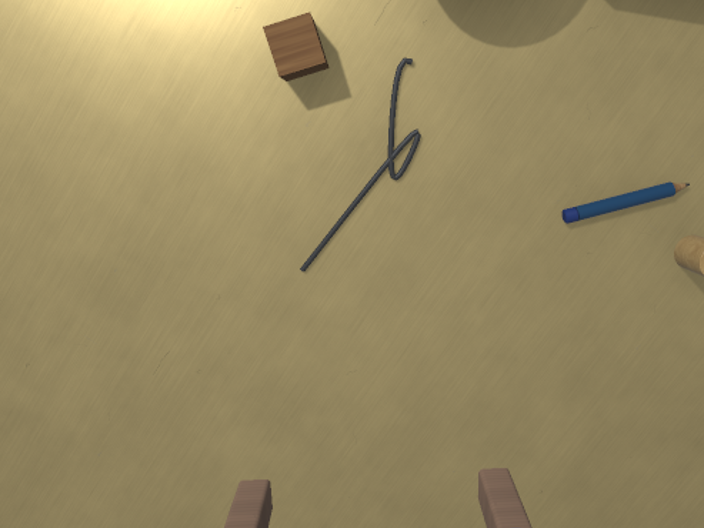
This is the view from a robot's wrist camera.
Looking through the camera, pixel 654,19 is about 374 millimeters away.
Of the marker at pixel 621,201 and pixel 664,464, nearest the camera position is the marker at pixel 621,201.
The camera sees the block at pixel 296,47 at a depth of 358 millimeters.
The distance between the lens and pixel 656,161 is 397 millimeters.
